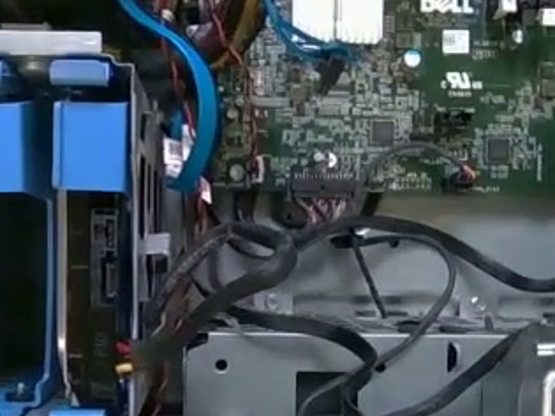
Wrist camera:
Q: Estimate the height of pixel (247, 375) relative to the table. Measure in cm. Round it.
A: 9
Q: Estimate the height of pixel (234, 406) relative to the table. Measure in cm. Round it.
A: 9
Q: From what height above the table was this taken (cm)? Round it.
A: 36
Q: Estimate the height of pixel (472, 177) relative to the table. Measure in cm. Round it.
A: 3
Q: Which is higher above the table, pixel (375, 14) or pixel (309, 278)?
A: pixel (375, 14)
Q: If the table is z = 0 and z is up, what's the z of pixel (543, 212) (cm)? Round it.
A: 0
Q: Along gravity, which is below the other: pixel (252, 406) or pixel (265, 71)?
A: pixel (265, 71)
